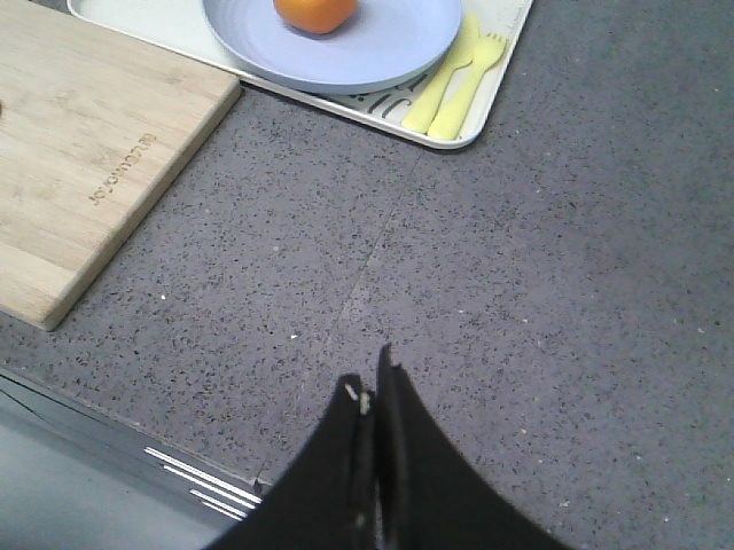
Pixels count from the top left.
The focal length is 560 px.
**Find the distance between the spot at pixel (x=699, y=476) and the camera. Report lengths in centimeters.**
33.2 cm

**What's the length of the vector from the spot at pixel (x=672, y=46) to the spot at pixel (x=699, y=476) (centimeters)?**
40.4 cm

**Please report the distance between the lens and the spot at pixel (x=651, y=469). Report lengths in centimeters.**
33.2 cm

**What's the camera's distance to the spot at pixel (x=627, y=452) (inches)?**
13.2 in

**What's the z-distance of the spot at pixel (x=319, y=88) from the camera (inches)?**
17.2 in

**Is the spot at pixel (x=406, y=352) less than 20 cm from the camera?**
no

